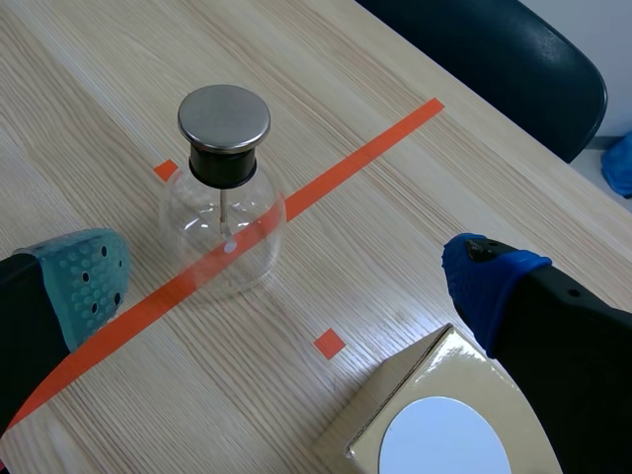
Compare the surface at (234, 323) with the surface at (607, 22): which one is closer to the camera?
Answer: the surface at (234, 323)
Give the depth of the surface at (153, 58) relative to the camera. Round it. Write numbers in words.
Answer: forty-three centimetres
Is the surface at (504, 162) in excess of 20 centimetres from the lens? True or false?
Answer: true
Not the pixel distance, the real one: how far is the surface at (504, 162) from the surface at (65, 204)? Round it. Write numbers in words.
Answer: forty-six centimetres
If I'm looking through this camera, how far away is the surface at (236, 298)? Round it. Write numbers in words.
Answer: thirty-two centimetres
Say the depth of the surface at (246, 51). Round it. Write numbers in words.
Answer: forty-six centimetres
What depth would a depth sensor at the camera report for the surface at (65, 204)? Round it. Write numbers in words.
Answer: thirty-three centimetres
